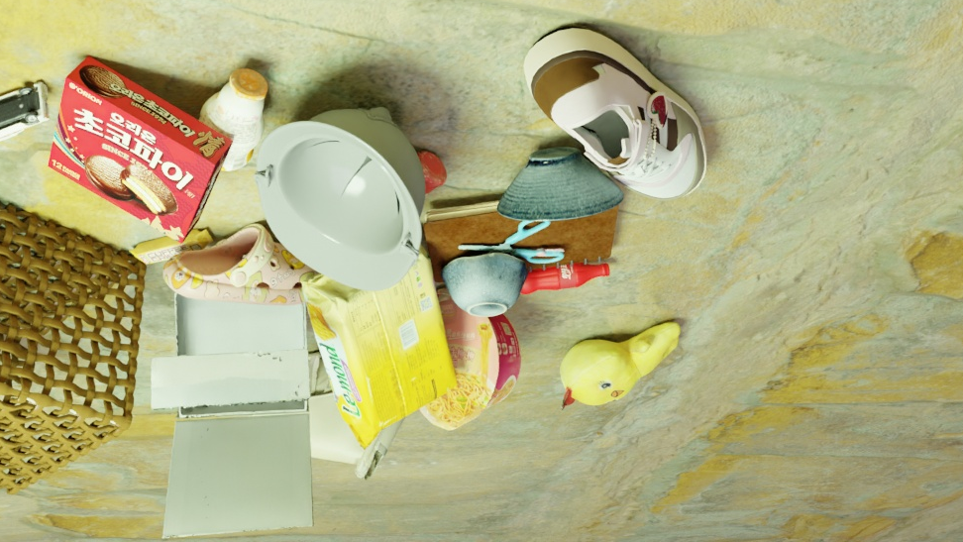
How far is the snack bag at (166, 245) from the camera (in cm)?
106.8
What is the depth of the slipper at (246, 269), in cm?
105.0
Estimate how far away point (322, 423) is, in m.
1.226
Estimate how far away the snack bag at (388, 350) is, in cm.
109.4
